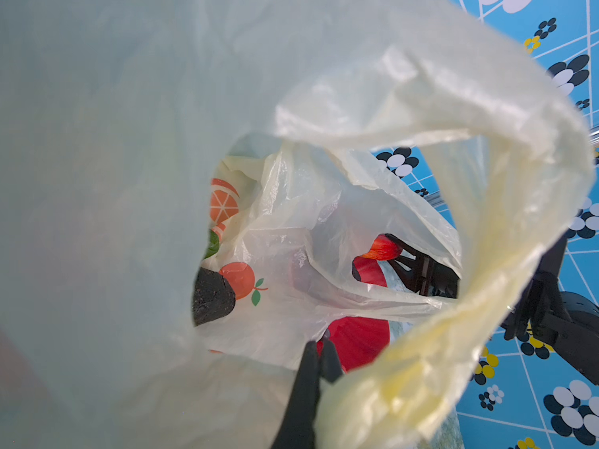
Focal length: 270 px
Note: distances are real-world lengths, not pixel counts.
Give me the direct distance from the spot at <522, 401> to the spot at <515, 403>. The direct distance between the spot at <522, 401> and the spot at <515, 403> works out to 16 millimeters.
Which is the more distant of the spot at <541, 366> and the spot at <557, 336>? Of the spot at <541, 366> and the spot at <557, 336>, the one with the larger depth is the spot at <541, 366>.
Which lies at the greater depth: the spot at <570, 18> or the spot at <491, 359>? Of the spot at <570, 18> and the spot at <491, 359>, the one with the larger depth is the spot at <491, 359>.
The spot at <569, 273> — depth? The distance from the camera to the spot at <569, 273> is 643 millimeters.
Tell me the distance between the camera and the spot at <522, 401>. The spot at <522, 401> appears at a camera distance of 646 millimeters.
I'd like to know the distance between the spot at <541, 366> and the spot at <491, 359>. Taking depth into account, the spot at <541, 366> and the spot at <491, 359> are 105 millimeters apart.
